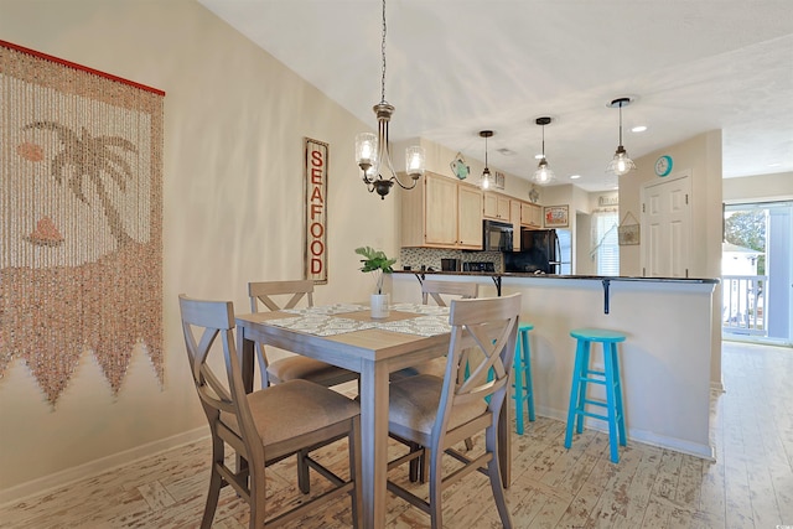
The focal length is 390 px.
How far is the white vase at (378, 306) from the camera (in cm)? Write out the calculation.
Endpoints: (379, 293), (379, 319)
Actual size: about 13.2 cm
Apparent size = 319 - 293 = 26 px
Depth = focal length * actual size / apparent size = 390 * 13.2 / 26 = 198.0 cm
